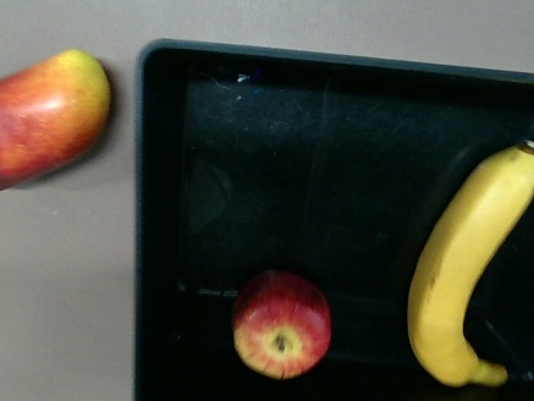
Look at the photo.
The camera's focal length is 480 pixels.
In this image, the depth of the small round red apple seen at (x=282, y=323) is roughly 31.3 centimeters.
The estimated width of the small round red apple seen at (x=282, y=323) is 6.6 centimeters.
